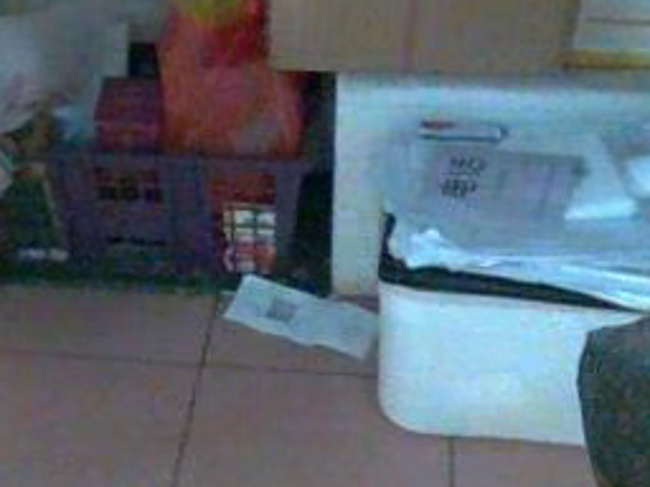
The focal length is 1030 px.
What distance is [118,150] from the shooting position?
113.0 cm

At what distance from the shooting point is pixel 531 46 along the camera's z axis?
3.386 feet

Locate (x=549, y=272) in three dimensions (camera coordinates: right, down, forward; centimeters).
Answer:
(18.4, 2.6, 88.1)

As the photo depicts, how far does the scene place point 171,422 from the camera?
1040 mm

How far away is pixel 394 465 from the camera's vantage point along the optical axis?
1005 mm

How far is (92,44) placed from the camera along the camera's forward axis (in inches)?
47.72

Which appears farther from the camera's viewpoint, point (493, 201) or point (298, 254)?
point (298, 254)

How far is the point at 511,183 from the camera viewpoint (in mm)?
943

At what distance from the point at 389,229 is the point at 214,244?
313 mm

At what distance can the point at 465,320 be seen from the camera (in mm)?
927

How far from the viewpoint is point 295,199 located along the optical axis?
114.8cm

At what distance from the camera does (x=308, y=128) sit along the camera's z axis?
1.15 m

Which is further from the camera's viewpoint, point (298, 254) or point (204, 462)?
point (298, 254)

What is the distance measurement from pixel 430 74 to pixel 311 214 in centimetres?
23.5

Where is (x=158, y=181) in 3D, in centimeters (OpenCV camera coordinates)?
(-18.7, -6.9, 114.4)

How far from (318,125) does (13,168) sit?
1.113 feet

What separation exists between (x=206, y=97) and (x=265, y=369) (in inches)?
11.72

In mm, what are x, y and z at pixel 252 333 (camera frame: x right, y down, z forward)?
(-82, 102, 1146)

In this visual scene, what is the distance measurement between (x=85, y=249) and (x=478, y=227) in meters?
0.51

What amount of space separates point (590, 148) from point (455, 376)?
24.1cm
